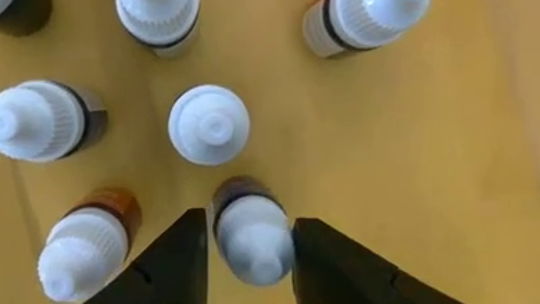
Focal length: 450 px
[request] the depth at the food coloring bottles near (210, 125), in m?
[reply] The distance from the camera to the food coloring bottles near (210, 125) is 0.085 m.
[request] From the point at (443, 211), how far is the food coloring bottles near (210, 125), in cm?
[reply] Taking depth into account, the point at (443, 211) and the food coloring bottles near (210, 125) are 9.2 cm apart.
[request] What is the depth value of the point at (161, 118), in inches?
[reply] Looking through the camera, the point at (161, 118) is about 5.0 in away.
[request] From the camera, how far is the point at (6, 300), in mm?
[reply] The range from the camera to the point at (6, 300) is 126 mm.
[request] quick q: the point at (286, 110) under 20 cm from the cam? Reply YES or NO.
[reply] YES
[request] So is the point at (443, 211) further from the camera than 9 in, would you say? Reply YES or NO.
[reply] NO
